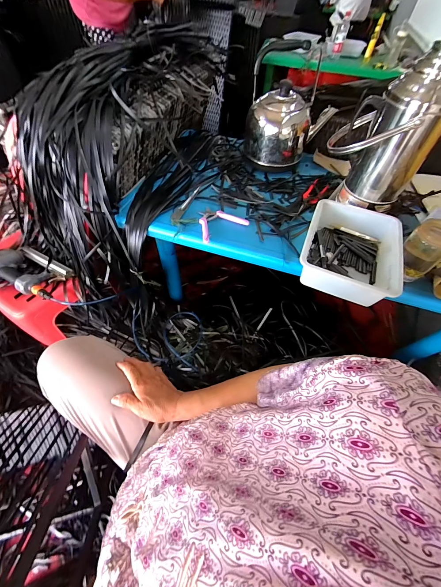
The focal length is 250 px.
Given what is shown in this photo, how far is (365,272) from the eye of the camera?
604 mm

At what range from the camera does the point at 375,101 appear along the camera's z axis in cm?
56.4

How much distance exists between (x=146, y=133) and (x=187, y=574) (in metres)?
0.841

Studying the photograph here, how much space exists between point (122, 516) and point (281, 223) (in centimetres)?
67.9

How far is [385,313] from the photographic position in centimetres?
112.3

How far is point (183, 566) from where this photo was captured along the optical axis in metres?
0.170

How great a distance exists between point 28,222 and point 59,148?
0.341m

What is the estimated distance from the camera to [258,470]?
204 mm

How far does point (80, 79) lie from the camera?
0.616 metres

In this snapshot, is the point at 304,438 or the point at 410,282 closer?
the point at 304,438

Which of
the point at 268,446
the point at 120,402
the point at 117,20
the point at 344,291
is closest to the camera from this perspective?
the point at 268,446

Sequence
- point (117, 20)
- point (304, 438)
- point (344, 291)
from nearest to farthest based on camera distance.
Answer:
1. point (304, 438)
2. point (344, 291)
3. point (117, 20)

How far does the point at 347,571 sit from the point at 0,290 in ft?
3.154

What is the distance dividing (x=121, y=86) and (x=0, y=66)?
1.260 meters

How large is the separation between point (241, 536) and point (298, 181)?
900 millimetres

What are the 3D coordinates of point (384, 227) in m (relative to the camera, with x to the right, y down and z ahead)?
(0.416, -0.169, 0.629)

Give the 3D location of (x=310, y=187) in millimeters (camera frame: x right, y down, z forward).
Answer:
(288, -338, 789)

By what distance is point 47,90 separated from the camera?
60.6 cm

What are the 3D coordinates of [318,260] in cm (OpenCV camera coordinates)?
(24.4, -8.3, 61.5)

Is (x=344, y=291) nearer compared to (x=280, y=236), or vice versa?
(x=344, y=291)

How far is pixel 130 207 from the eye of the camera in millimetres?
691

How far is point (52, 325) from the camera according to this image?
77.5 centimetres

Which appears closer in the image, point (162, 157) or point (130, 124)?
point (130, 124)
